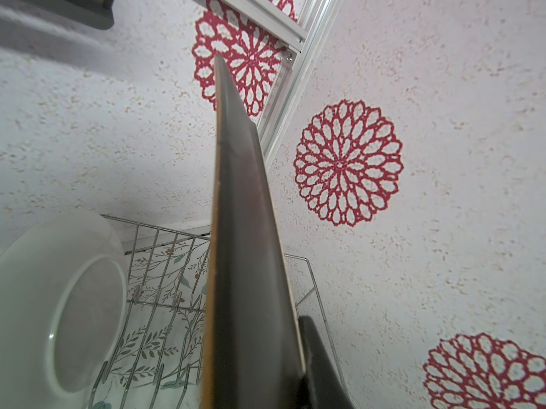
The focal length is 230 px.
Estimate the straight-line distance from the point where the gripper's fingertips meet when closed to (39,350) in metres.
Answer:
0.198

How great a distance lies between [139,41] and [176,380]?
0.410 meters

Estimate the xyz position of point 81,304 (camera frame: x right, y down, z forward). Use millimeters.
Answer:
(-170, 84, 215)

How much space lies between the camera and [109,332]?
0.858ft

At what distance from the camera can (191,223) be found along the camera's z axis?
546 mm

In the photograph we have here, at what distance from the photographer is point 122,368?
0.299m

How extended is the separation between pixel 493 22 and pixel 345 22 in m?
0.202

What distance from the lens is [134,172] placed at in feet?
1.293

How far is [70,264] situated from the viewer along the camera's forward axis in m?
0.205

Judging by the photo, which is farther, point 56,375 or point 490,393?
point 490,393

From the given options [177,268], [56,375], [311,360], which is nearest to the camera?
[311,360]

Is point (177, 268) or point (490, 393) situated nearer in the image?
point (490, 393)

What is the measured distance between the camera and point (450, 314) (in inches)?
12.52

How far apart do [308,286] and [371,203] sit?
0.217 metres

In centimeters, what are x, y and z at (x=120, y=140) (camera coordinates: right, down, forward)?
(-22.5, -9.0, 34.9)

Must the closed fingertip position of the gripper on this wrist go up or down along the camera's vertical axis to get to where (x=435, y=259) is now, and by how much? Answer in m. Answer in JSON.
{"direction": "down", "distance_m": 0.027}

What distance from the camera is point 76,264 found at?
210mm

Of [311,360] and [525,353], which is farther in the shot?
[525,353]

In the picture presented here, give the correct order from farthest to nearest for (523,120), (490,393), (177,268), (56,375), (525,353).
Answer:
1. (177,268)
2. (490,393)
3. (525,353)
4. (523,120)
5. (56,375)

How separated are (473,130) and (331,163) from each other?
204 millimetres

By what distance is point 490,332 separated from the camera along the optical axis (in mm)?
290

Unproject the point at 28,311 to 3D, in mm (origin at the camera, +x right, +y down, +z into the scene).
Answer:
(-174, 71, 173)

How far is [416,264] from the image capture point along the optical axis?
13.43 inches

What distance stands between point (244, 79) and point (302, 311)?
1.495 ft

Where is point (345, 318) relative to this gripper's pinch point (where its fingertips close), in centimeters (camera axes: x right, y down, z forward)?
(13.5, 15.5, 33.9)

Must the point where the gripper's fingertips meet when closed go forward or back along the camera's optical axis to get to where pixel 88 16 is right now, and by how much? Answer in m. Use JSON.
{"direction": "forward", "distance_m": 0.085}

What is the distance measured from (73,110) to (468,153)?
1.655 feet
